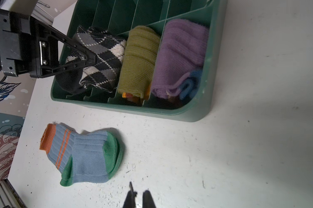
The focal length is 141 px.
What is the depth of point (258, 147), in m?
0.154
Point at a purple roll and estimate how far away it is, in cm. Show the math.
Pixel: (179, 56)
Edge pixels: (171, 96), (189, 20)
Size in pixels = √((189 − 171)² + (96 − 20)²) = 78 px
Actual size ≈ 8.1 cm
Distance = focal length × actual size / size in pixels = 141 × 8.1 / 78 = 14.6 cm
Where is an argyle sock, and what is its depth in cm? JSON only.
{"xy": [110, 49], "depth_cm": 21.0}
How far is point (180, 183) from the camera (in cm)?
19.2
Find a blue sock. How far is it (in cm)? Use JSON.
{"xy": [88, 154], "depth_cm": 30.2}
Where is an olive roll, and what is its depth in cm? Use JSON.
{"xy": [138, 61], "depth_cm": 18.4}
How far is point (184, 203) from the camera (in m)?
0.185
